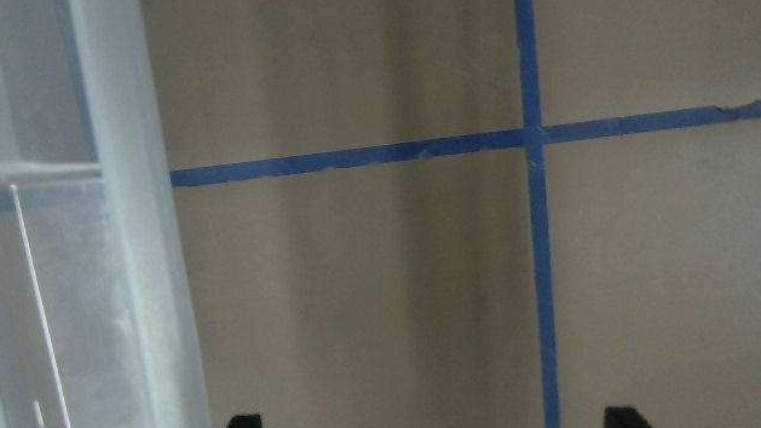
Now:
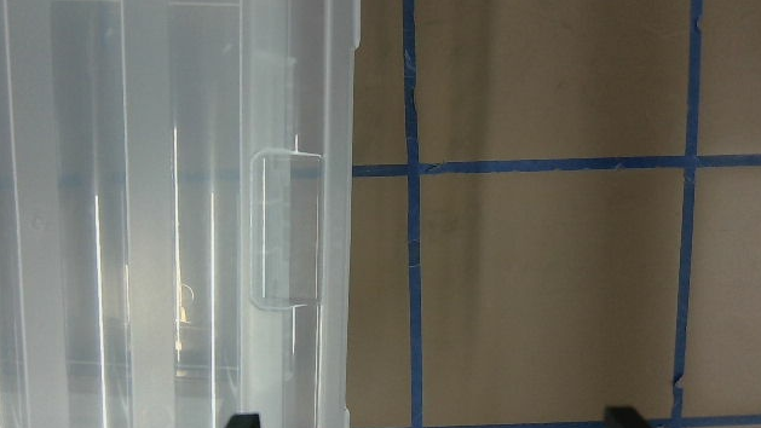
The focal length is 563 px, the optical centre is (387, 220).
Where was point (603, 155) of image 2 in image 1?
[396, 139]
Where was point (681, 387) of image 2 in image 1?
out of view
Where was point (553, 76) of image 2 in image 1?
[299, 24]
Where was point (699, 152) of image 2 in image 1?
[545, 122]
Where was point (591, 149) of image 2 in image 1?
[376, 132]
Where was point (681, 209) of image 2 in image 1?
[528, 209]
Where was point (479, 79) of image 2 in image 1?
[184, 39]
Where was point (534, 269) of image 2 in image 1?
[318, 317]
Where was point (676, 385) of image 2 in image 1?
out of view
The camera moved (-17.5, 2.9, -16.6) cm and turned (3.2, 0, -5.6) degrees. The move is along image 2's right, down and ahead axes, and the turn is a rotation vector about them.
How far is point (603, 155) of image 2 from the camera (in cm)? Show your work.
In image 1: (396, 139)
Lens distortion: small
Without the rotation = (396, 139) rotated by (-3.2, 0, 5.6) degrees = (402, 172)
Disparity in x = 402 - 603 = -201 px
Pixels from centre = 402 - 387 = 15 px
Depth = (focal length * move right - pixels from centre * move ahead) / disparity = (563 * (-17.5) - 15 * (-16.6)) / (-201) = (-9852.5 - (-249)) / (-201) = -9603.5 / (-201) = 47.8 cm
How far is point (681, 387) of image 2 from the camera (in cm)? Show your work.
In image 1: out of view, so can't triangulate
Estimated depth: about 51.2 cm
